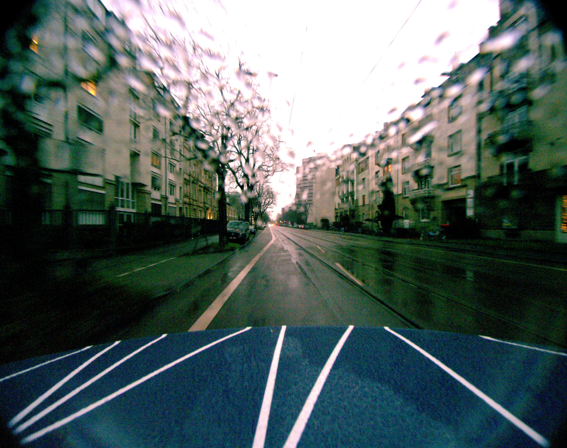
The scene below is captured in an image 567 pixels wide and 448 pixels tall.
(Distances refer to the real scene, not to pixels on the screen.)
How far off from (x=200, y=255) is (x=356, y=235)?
69.5 ft

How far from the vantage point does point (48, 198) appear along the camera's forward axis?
459 inches

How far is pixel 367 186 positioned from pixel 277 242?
28989 millimetres

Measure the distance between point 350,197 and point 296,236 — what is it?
26.6 meters

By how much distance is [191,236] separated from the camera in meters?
18.0

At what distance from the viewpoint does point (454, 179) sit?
21472mm

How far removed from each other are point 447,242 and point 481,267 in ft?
28.7

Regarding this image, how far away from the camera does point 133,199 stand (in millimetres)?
20572

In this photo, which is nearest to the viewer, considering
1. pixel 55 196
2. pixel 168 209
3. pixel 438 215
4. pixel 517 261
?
pixel 517 261

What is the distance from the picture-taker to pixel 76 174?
4.13 m

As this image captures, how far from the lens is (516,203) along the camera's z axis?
15.5m

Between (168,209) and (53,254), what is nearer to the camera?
(53,254)

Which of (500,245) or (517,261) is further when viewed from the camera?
(500,245)

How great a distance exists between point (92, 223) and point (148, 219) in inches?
114

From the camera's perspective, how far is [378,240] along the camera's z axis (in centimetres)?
1938

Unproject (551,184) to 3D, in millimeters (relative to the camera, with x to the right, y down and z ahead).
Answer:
(18086, -2817, 13493)

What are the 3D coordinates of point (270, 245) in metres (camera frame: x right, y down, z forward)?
(-1.09, 1.46, 14.84)

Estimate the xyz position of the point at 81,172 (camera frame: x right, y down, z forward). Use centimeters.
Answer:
(-427, -113, 419)

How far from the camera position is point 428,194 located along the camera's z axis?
23939 mm

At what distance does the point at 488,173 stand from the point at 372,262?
18.0 metres

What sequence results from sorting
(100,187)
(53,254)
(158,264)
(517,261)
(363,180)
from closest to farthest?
1. (158,264)
2. (53,254)
3. (517,261)
4. (100,187)
5. (363,180)

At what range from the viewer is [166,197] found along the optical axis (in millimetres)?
24446
